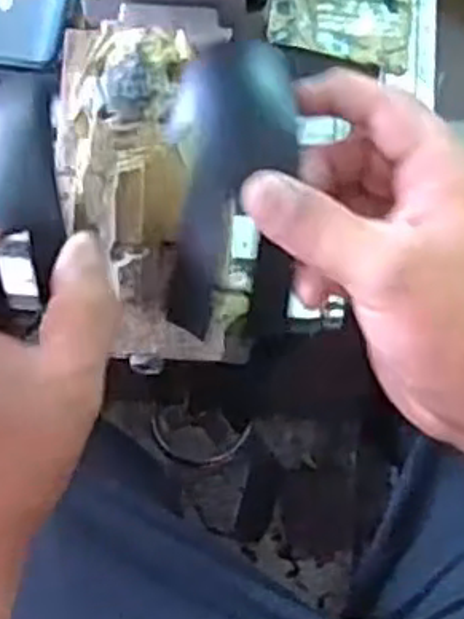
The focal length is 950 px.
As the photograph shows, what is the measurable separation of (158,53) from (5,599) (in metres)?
0.233

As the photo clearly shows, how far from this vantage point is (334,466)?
1090 mm

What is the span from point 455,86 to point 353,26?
3.381 ft

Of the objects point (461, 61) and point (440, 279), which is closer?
point (440, 279)

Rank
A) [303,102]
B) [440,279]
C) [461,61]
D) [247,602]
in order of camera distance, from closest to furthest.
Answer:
1. [440,279]
2. [303,102]
3. [247,602]
4. [461,61]

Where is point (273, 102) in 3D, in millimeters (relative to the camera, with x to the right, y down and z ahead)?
(16, -81, 371)

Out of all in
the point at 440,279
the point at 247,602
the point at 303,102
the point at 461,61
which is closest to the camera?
the point at 440,279

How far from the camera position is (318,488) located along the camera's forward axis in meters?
1.086

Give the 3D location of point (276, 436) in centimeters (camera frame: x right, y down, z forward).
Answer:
(5.2, 14.7, 109.2)

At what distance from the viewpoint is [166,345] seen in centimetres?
44.8

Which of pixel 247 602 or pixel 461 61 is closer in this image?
pixel 247 602

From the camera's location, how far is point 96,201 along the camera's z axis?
1.335ft

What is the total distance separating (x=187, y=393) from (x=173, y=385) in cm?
2.0

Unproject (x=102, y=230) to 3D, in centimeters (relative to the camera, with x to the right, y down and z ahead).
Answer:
(-5.6, -3.4, 41.0)

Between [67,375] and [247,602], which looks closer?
[67,375]

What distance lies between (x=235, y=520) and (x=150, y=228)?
718 millimetres

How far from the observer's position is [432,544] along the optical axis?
0.591 metres

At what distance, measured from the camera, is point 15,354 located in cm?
32.7

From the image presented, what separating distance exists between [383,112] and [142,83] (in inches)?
4.19

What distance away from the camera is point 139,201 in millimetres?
404

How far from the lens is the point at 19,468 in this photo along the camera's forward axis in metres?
0.333

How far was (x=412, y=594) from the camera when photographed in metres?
0.594
